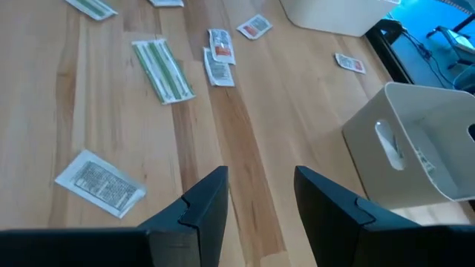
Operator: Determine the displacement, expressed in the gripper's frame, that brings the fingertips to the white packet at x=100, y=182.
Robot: Shift 12.9 centimetres to the left, 5.1 centimetres down and 7.4 centimetres forward.
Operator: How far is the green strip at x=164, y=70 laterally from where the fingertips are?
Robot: It's 10.1 centimetres to the left.
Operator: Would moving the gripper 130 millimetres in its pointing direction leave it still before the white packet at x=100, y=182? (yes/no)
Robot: no
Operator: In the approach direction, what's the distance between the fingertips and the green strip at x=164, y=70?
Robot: Approximately 18.5 centimetres.
